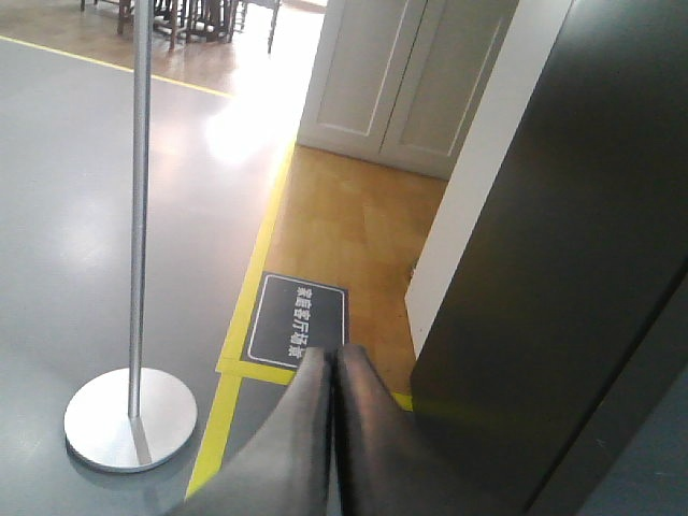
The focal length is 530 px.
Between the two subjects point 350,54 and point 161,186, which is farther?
point 350,54

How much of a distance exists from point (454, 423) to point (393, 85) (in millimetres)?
2014

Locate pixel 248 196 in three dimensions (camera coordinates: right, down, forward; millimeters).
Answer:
(-352, -168, 2289)

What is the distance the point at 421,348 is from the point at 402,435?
1.419m

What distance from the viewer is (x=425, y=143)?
2901mm

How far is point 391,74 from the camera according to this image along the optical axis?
2.730 meters

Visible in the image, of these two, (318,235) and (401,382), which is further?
(318,235)

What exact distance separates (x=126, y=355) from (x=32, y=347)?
0.734 feet

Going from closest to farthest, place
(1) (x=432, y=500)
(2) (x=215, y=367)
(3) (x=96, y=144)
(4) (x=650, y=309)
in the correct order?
(1) (x=432, y=500) < (4) (x=650, y=309) < (2) (x=215, y=367) < (3) (x=96, y=144)

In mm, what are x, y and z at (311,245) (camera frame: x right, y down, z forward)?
(-73, 42, 2046)

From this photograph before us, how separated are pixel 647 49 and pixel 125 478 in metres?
1.204

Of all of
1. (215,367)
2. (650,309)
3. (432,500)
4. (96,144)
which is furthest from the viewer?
(96,144)

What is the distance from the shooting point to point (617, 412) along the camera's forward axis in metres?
0.652

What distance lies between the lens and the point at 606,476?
0.660 metres

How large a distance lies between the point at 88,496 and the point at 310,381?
45.44 inches

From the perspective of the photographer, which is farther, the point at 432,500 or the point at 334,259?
the point at 334,259

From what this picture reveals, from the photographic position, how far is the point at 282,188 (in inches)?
95.17

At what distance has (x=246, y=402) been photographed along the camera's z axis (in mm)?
1328

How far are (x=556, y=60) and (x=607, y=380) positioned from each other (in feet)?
2.078

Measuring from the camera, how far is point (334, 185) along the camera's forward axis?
2572mm

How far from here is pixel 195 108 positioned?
10.189 feet

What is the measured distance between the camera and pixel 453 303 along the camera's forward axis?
1.289 meters

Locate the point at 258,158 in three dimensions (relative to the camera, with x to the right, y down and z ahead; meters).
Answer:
(-0.360, -0.384, 2.656)
